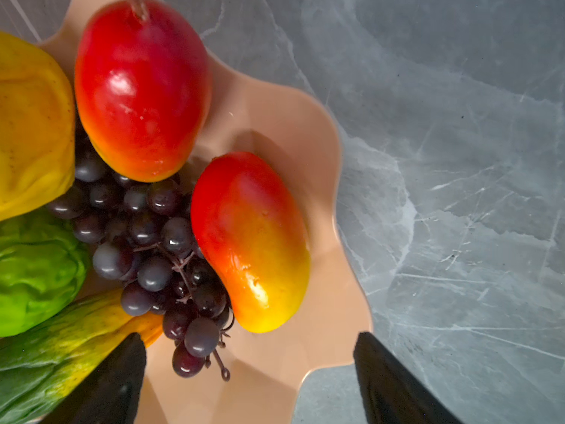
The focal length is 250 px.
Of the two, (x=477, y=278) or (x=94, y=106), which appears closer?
(x=94, y=106)

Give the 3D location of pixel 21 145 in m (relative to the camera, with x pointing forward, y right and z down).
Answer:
(0.075, -0.089, -0.021)

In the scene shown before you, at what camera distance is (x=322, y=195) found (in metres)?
0.123

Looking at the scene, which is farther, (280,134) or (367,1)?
(367,1)

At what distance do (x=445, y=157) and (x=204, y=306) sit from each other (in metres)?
0.178

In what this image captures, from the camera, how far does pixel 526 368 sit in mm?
227

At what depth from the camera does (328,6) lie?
0.508 feet

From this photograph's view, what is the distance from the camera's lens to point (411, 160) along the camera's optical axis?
0.181 meters

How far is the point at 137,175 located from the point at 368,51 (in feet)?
0.504

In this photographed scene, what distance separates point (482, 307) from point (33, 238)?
293 mm

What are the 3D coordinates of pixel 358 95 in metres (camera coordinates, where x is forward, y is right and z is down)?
(0.169, 0.048, -0.071)

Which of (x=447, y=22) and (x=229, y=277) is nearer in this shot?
(x=229, y=277)

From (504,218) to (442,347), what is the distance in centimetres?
10.2

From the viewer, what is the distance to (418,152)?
180 millimetres

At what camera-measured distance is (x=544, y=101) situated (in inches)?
7.01

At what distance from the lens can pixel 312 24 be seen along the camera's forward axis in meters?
0.157

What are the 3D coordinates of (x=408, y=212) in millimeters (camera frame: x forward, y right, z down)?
(190, 87, 0)

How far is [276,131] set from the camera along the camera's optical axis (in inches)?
4.63

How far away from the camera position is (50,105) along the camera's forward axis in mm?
83

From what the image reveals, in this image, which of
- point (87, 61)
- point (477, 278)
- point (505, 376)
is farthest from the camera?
point (505, 376)

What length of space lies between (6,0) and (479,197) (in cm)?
33.9

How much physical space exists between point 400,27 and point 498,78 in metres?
0.069

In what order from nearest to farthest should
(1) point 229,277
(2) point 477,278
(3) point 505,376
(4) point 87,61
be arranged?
(4) point 87,61 → (1) point 229,277 → (2) point 477,278 → (3) point 505,376
